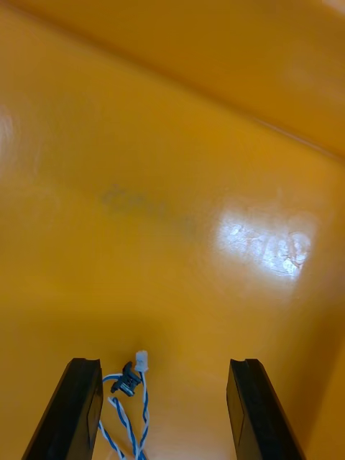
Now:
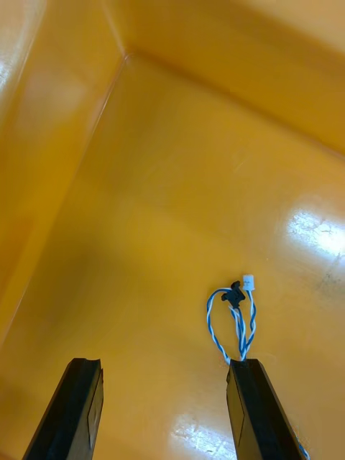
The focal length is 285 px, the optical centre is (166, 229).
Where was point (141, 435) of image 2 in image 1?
out of view
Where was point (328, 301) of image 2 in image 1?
[121, 215]
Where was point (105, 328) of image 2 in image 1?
out of view
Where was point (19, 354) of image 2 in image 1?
out of view
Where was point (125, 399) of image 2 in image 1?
out of view
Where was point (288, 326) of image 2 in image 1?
[79, 253]
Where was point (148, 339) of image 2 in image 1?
out of view
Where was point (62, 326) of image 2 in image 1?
out of view
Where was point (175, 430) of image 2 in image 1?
out of view
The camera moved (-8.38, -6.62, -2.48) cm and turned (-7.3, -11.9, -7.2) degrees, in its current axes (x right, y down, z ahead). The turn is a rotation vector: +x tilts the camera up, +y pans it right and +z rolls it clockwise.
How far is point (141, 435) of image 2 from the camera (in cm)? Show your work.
In image 1: out of view, so can't triangulate
Estimated depth ≈ 18.1 cm
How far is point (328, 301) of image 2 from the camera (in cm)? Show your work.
In image 1: (121, 215)
Lens distortion: small
Corrected for the turn = (121, 215) rotated by (7.3, 11.9, 7.2) degrees = (185, 177)
Disparity in x = 185 − 328 = -143 px
Pixels from centre = 185 − 166 = 19 px
Depth = (focal length × move right − pixels from centre × move ahead) ÷ disparity = (285 × (-8.38) − 19 × (-2.48)) ÷ (-143) = (-2388.3 − (-47.12)) ÷ (-143) = -2341.18 ÷ (-143) = 16.4 cm
